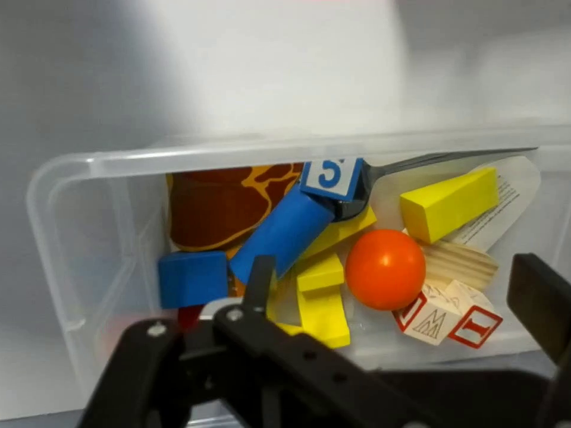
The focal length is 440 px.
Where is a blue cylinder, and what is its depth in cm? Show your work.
Pixel: (300, 217)
Endpoints: (262, 221), (300, 254)
Size in pixels = √((300 - 262)² + (254 - 221)²) = 50 px
Actual size ≈ 2.7 cm
Depth = focal length · actual size / size in pixels = 440 · 2.7 / 50 = 23.8 cm
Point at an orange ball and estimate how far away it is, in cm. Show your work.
Pixel: (386, 259)
Endpoints: (385, 229), (385, 310)
Size in pixels = 310 - 229 = 81 px
Actual size ≈ 4.9 cm
Depth = focal length · actual size / size in pixels = 440 · 4.9 / 81 = 26.6 cm
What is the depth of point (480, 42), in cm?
25.9
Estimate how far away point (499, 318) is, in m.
0.295
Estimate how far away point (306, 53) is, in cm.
24.3
